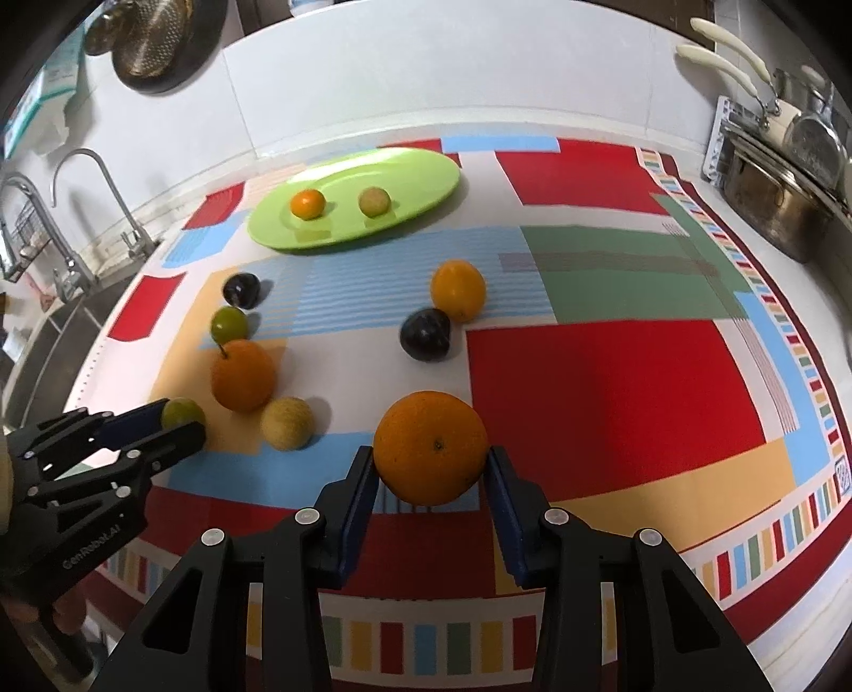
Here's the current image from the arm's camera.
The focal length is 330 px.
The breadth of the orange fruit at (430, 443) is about 4 centimeters.
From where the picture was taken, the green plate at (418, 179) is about 29 centimeters away.
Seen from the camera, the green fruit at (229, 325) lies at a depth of 18 centimeters.
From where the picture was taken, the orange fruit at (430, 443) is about 10 centimeters away.
